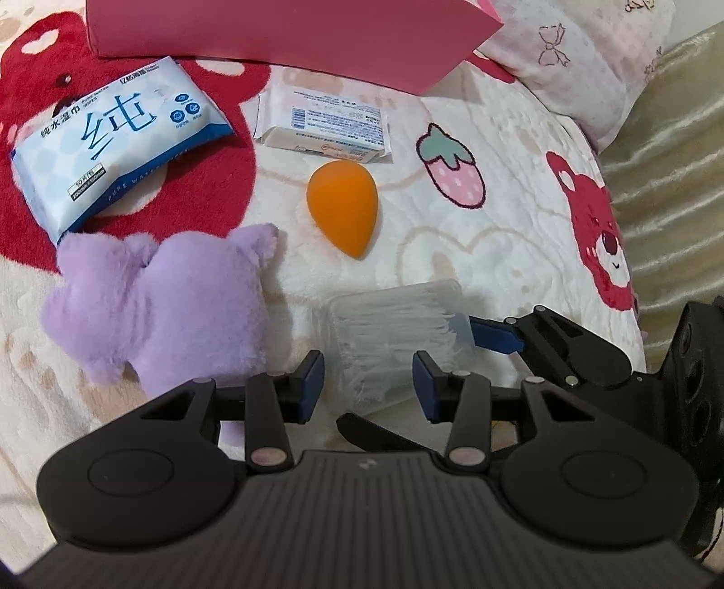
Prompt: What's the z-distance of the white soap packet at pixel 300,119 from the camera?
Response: approx. 0.185 meters

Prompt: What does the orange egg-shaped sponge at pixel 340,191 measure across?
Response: approx. 0.040 meters

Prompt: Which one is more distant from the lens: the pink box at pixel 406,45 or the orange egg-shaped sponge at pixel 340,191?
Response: the pink box

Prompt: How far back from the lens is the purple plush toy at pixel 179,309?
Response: approx. 0.111 meters

